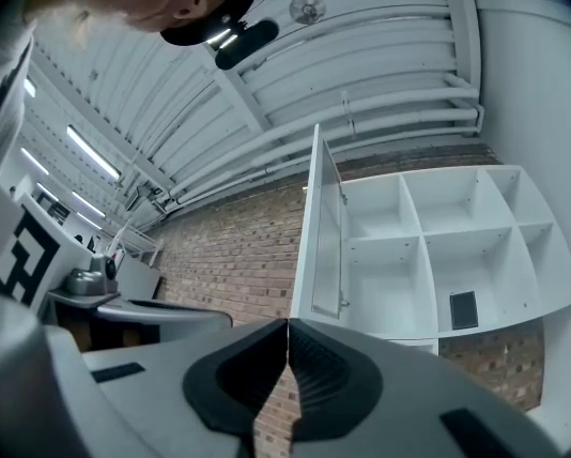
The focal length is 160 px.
Estimate the distance between the camera and the surface at <430, 216>. Use a full sentence. The surface at <430, 216> is at a depth of 66.4 centimetres.
Tell me how far into the scene the surface at <233, 133> sits, measured from the camera. Use a full sentence. In this image, the depth of the surface at <233, 133> is roughly 163.9 centimetres.
Between the surface at <314, 310> and the surface at <166, 168>, which is further from where the shot was taken? Use a full sentence. Between the surface at <314, 310> and the surface at <166, 168>, the one that lies farther from the camera is the surface at <166, 168>.
Report the point-to-point distance between the surface at <430, 216> and the surface at <314, 310>. Use a full sentence. The vector from the surface at <430, 216> to the surface at <314, 310> has a length of 83.3 centimetres.
